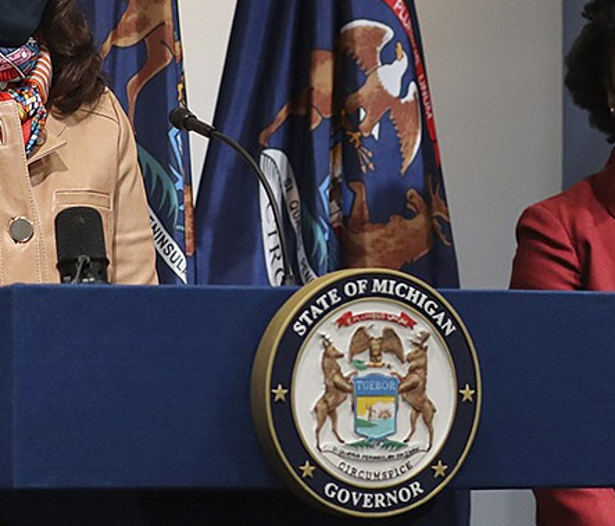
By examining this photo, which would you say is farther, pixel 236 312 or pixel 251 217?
pixel 251 217

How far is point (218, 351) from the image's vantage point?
2.81m

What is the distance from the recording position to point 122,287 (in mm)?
2772

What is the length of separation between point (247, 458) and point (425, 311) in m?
0.21

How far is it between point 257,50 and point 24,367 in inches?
175

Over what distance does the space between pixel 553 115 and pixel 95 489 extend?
5834 millimetres

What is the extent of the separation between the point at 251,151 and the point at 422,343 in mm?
4127

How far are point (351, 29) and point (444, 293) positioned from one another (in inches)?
159

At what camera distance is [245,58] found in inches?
277

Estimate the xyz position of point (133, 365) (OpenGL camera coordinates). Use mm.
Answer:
(-144, -85, -2765)

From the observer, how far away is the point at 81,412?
2724 millimetres

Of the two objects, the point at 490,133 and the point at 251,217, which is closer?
the point at 251,217

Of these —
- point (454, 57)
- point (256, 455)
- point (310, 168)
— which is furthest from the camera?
point (454, 57)

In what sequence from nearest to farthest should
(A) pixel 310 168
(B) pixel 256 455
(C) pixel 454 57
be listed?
1. (B) pixel 256 455
2. (A) pixel 310 168
3. (C) pixel 454 57

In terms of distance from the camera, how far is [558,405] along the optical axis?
3.04 meters

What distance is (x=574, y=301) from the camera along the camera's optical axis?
306 centimetres

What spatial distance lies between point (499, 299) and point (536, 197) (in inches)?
213

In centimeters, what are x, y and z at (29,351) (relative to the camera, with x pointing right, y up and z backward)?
(-22, -7, -267)

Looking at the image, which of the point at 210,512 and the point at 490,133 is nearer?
the point at 210,512

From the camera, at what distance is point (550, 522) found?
5.49 m

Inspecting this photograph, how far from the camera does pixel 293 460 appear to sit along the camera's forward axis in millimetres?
2788

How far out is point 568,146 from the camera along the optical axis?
8445 millimetres

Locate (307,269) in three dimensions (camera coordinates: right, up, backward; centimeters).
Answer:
(0, -1, -691)
